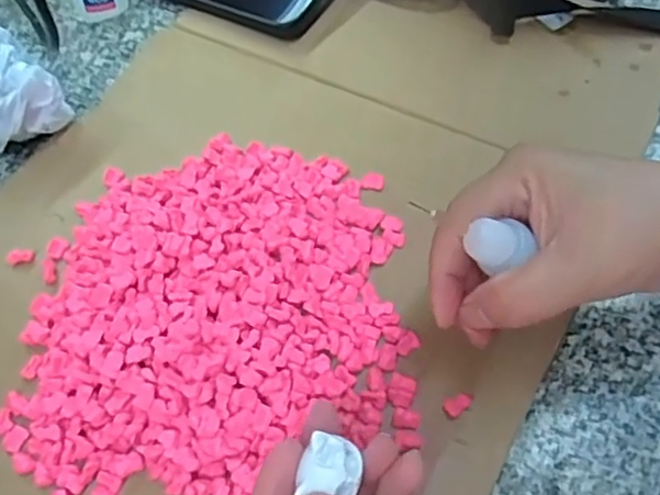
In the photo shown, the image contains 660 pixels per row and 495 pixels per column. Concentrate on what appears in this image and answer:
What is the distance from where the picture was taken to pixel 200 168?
36.6 centimetres

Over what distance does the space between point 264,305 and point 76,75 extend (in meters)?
0.234

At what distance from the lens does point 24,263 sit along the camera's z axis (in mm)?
351

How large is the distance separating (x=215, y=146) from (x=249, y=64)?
78mm

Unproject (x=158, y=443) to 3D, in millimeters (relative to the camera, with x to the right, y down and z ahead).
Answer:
(-72, 83, 279)

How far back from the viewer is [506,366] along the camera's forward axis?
0.300m

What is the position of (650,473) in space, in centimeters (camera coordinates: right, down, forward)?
(13.6, 9.6, 27.4)

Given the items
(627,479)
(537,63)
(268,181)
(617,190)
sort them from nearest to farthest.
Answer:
1. (617,190)
2. (627,479)
3. (268,181)
4. (537,63)

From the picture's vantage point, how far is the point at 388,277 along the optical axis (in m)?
0.322

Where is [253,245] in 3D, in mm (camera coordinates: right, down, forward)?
(-37, -1, 330)

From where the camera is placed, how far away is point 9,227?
36.8 centimetres

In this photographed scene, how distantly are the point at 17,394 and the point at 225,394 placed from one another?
0.350ft

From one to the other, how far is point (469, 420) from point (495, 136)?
17.1cm

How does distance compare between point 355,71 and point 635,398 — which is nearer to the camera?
point 635,398

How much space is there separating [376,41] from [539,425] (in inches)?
10.12

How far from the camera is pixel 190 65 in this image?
0.432m

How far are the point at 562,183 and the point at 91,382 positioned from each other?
21.3 centimetres

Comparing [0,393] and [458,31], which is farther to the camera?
[458,31]

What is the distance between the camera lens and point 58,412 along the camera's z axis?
0.969ft

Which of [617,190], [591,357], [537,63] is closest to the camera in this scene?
[617,190]

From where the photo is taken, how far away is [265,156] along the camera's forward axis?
1.222 ft

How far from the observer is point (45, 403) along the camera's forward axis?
0.299 meters

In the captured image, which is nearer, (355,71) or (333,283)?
(333,283)
